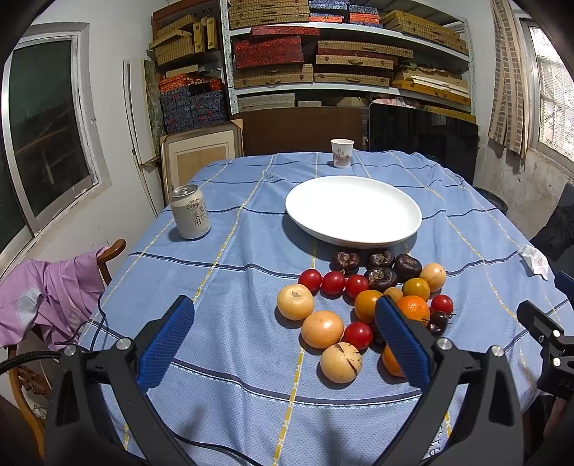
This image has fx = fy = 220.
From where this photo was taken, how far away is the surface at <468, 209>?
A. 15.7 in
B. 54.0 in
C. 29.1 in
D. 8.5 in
A.
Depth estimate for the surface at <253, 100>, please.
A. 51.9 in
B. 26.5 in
A.
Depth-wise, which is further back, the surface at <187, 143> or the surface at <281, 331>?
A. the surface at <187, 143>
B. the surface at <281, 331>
A.
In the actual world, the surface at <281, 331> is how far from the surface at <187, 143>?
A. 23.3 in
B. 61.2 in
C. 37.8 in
B.
